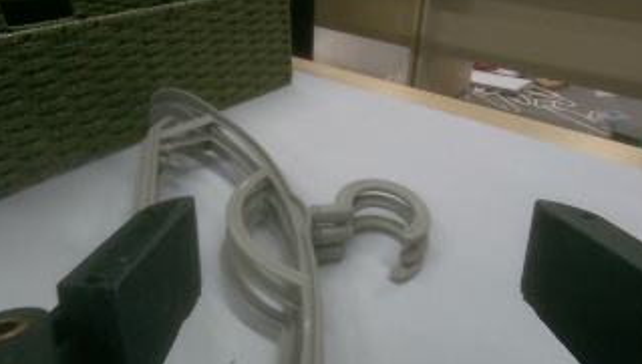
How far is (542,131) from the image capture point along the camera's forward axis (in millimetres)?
493

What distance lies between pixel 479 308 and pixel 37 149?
355 millimetres

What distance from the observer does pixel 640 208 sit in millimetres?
338

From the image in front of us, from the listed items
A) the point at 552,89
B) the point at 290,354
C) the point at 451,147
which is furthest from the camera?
the point at 552,89

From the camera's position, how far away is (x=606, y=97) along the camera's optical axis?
2205mm

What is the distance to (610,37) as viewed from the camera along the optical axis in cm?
144.7

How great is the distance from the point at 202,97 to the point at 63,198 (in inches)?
6.93

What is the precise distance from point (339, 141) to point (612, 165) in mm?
250

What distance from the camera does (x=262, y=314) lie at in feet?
0.81

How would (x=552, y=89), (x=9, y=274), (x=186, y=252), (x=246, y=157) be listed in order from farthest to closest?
(x=552, y=89) > (x=246, y=157) > (x=9, y=274) > (x=186, y=252)

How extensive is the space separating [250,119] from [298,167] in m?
0.12

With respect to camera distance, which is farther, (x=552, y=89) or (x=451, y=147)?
(x=552, y=89)

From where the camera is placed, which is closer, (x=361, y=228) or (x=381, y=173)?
(x=361, y=228)

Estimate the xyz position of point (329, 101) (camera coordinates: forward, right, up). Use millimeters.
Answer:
(519, 10, 95)

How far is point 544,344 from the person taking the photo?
234 millimetres

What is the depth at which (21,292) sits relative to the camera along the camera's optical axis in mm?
264

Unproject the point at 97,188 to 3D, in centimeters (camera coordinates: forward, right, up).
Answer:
(35.9, -18.4, -0.5)

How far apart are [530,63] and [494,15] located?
0.23 m

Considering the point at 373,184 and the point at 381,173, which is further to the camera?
the point at 381,173

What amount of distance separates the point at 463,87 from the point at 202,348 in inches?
92.29

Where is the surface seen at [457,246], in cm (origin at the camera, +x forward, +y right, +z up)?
(30.2, 9.5, -4.5)

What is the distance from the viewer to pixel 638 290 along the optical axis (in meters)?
0.07

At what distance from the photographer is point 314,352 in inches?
8.27
